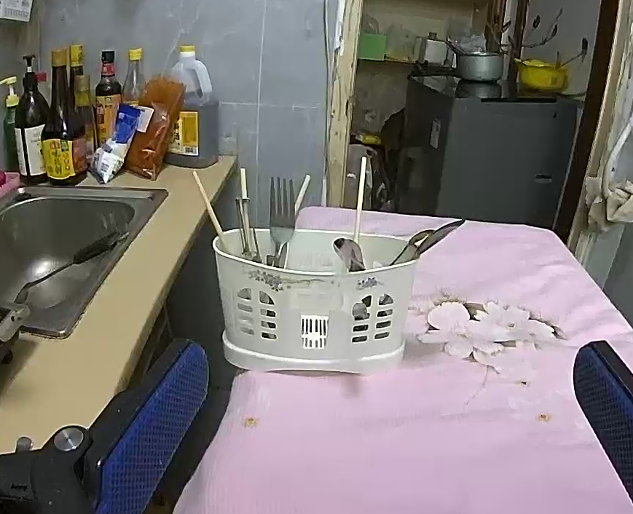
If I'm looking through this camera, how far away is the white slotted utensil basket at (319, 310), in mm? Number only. 393
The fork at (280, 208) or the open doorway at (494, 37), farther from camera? open doorway
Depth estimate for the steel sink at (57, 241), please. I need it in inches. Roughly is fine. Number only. 30
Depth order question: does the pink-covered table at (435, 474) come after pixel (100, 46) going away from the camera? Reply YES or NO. NO
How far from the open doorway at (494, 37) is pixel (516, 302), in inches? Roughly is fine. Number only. 72
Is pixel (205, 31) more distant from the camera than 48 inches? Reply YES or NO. NO
